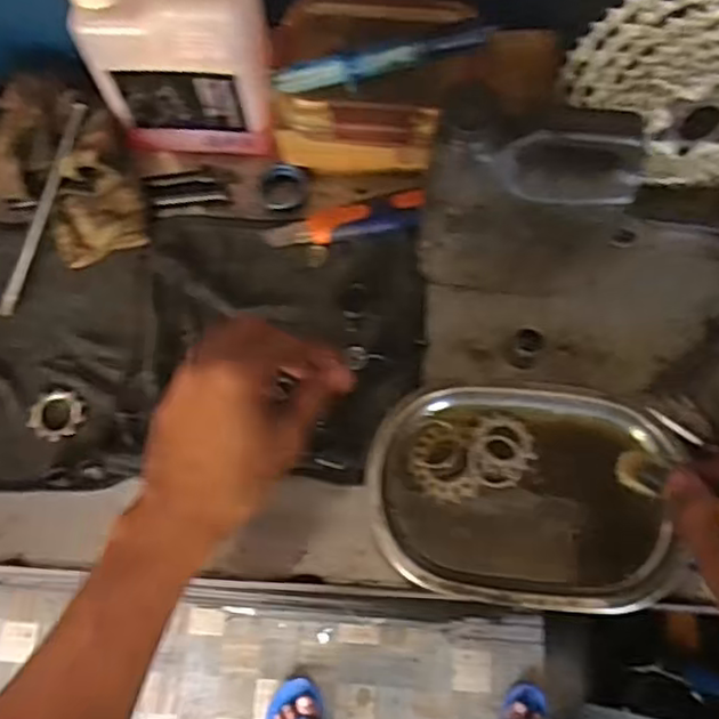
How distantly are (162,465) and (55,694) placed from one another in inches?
4.66

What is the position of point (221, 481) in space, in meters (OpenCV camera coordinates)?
(-0.071, 0.063, 0.395)

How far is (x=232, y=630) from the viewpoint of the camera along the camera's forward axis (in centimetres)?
133.8

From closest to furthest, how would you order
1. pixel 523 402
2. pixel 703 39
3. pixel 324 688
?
pixel 703 39, pixel 523 402, pixel 324 688

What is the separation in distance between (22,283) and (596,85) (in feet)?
1.502

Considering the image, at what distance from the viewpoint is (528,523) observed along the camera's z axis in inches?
21.61

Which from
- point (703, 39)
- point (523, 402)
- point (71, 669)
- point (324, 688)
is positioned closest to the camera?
point (71, 669)

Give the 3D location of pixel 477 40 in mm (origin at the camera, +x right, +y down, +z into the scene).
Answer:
(78, -210, 503)

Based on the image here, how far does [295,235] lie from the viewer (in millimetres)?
616

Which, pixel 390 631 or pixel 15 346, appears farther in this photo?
pixel 390 631

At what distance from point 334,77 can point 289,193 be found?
0.147 m

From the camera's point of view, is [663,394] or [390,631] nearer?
[663,394]

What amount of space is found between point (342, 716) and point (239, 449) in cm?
101.9

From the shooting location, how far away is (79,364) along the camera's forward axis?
0.592 metres

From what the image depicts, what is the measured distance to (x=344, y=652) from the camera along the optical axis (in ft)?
4.336

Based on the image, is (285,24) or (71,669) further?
(285,24)

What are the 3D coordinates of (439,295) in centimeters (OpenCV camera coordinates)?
(6.4, -5.1, 60.3)

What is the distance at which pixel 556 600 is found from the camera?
0.504m

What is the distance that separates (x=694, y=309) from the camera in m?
0.592

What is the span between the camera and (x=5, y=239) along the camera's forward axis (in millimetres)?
642

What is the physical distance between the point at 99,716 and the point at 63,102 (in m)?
0.465

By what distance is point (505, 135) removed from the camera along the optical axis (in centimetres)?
43.5

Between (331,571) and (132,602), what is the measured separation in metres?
0.196
